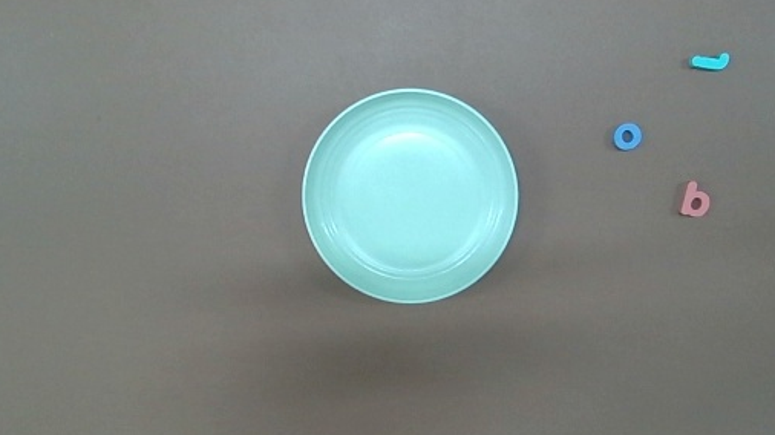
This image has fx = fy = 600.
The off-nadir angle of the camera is 8 degrees.
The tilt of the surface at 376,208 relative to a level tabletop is 1 degree.
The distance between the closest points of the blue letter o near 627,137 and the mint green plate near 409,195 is 9.7 centimetres.
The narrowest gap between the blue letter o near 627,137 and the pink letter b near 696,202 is 6.3 centimetres.
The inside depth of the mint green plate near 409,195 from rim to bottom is 2.0 centimetres.
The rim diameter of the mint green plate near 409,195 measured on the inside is 18.5 centimetres.
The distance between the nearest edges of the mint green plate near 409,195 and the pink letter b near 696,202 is 15.9 centimetres.
